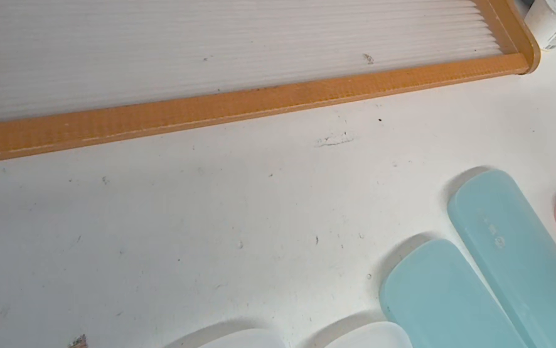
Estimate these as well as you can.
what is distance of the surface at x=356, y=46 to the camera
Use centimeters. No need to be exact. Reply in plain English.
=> The estimated depth of the surface at x=356, y=46 from the camera is 39 centimeters.
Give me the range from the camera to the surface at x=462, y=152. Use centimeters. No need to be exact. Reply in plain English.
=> The surface at x=462, y=152 has a depth from the camera of 38 centimeters.
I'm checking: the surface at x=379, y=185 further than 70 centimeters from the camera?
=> No
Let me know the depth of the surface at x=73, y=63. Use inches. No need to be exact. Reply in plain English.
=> Seen from the camera, the surface at x=73, y=63 lies at a depth of 14 inches.
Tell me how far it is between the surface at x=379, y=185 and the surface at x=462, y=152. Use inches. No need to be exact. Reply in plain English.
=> Between the surface at x=379, y=185 and the surface at x=462, y=152, the distance is 4 inches.
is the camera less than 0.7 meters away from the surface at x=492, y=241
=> Yes
